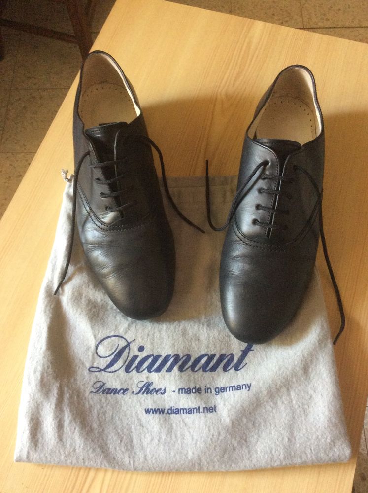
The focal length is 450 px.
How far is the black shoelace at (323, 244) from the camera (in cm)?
44.6
